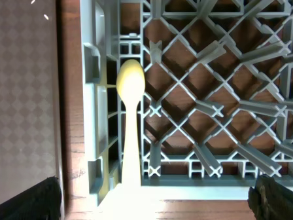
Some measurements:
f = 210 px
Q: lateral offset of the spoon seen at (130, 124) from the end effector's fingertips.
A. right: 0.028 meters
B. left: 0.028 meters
B.
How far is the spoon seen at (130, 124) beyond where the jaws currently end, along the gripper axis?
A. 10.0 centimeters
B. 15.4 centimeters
B.
